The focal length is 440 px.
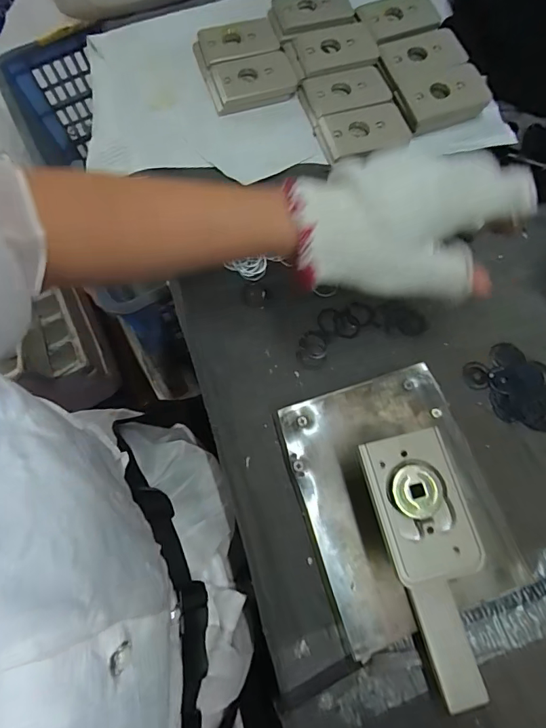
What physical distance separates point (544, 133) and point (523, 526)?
354 mm

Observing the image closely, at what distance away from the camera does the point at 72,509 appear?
0.666 feet

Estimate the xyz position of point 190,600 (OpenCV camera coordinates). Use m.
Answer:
(-0.056, 0.158, 0.308)

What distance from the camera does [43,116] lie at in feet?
2.307

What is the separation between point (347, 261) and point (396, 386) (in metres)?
0.114

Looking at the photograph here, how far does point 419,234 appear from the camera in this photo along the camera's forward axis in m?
0.256

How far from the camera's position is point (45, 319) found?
696mm

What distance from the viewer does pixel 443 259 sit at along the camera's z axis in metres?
0.265

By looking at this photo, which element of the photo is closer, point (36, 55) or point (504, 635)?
point (504, 635)

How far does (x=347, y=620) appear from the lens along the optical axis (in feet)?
0.918

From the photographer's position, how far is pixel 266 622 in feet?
0.966

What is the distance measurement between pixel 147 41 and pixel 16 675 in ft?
1.758

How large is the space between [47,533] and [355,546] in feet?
0.612

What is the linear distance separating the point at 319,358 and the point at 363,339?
4.0 centimetres

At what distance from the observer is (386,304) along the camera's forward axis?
1.192 feet

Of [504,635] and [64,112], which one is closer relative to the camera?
[504,635]

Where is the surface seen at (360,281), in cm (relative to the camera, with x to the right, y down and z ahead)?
(5.3, -5.1, 26.4)

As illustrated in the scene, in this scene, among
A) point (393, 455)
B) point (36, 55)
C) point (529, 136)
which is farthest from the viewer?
point (36, 55)

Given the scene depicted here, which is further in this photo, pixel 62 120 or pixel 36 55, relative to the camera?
pixel 62 120

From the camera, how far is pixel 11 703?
0.161 meters

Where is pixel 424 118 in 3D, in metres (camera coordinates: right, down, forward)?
(0.139, -0.226, 0.390)

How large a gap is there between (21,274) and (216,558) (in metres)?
0.248

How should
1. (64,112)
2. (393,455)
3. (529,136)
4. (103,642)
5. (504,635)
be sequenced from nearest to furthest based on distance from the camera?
(103,642) → (393,455) → (504,635) → (529,136) → (64,112)
